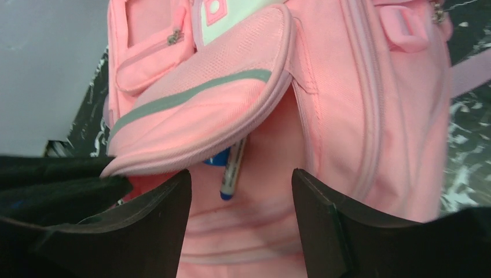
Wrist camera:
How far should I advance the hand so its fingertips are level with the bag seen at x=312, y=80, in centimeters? ~4.4 centimeters
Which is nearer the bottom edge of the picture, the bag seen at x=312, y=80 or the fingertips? the fingertips
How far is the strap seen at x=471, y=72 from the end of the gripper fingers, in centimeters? ~22.0 centimeters
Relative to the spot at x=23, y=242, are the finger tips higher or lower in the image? higher
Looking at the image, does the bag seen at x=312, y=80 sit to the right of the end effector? yes
